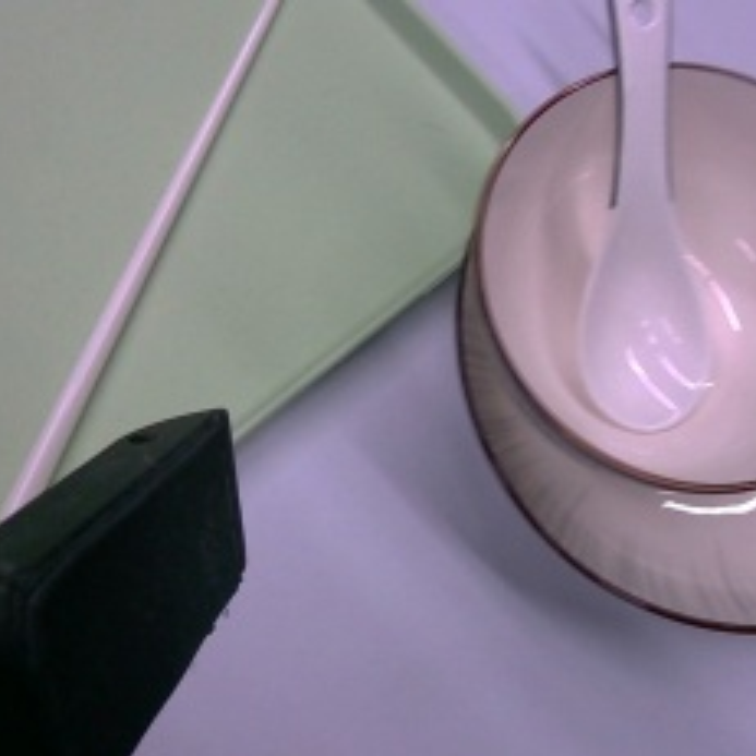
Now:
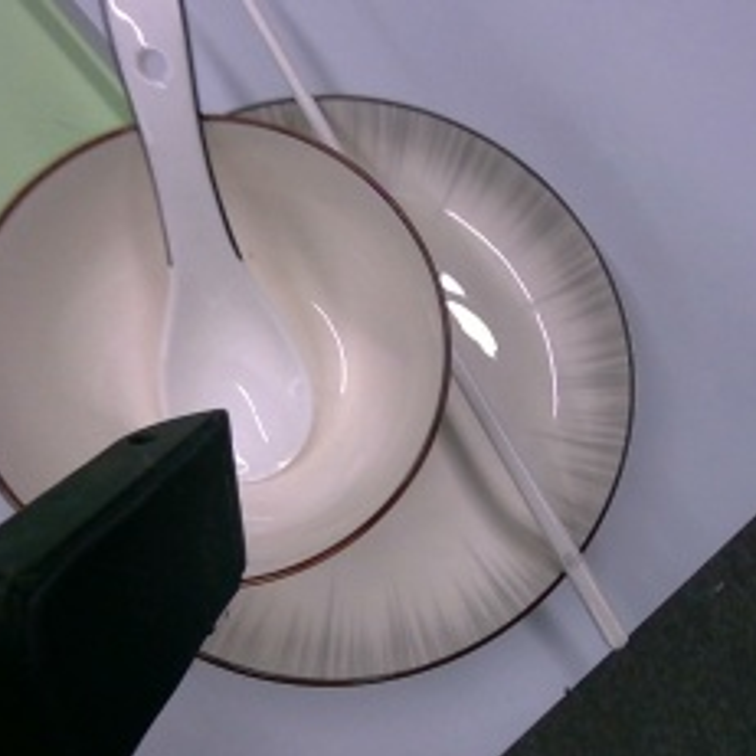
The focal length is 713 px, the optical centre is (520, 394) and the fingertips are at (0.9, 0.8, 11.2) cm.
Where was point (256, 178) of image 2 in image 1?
[702, 127]
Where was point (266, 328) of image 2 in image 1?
[677, 277]
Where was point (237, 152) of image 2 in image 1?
[682, 101]
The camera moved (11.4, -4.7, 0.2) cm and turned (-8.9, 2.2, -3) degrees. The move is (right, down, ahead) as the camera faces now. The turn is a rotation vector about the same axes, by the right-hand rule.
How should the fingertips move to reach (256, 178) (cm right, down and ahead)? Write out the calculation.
In image 1: (702, 127)
Lens distortion: small
With the camera's turn undone = (702, 127) rotated by (8.9, -2.2, 3) degrees = (703, 5)
Shift in x = 703 − 256 = 447 px
Pixels from centre = 703 − 520 = 183 px
Depth = (focal length × move right − pixels from centre × move ahead) ÷ shift = (713 × 11.4 − 183 × 0.2) ÷ 447 = (8128.2 − 36.6) ÷ 447 = 8091.6 ÷ 447 = 18.1 cm
Right of the camera = (x − centre x) × depth ÷ focal length = (256 − 520) × 18.1 ÷ 713 = -6.7 cm
Down from the camera = (y − centre y) × depth ÷ focal length = (178 − 394) × 18.1 ÷ 713 = -5.5 cm
From the fingertips = (right, down, depth) − fingertips = (-6.7, -5.5, 18.1) − (0.9, 0.8, 11.2) = (-7.6, -6.3, 6.9) cm
Between the fingers? no
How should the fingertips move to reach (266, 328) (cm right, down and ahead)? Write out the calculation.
In image 1: (677, 277)
Lens distortion: small
With the camera's turn undone = (677, 277) rotated by (8.9, -2.2, 3) degrees = (663, 169)
Shift in x = 663 − 266 = 397 px
Pixels from centre = 663 − 520 = 143 px
Depth = (focal length × move right − pixels from centre × move ahead) ÷ shift = (713 × 11.4 − 143 × 0.2) ÷ 397 = (8128.2 − 28.6) ÷ 397 = 8099.6 ÷ 397 = 20.4 cm
Right of the camera = (x − centre x) × depth ÷ focal length = (266 − 520) × 20.4 ÷ 713 = -7.3 cm
Down from the camera = (y − centre y) × depth ÷ focal length = (328 − 394) × 20.4 ÷ 713 = -1.9 cm
From the fingertips = (right, down, depth) − fingertips = (-7.3, -1.9, 20.4) − (0.9, 0.8, 11.2) = (-8.2, -2.7, 9.2) cm
Between the fingers? no
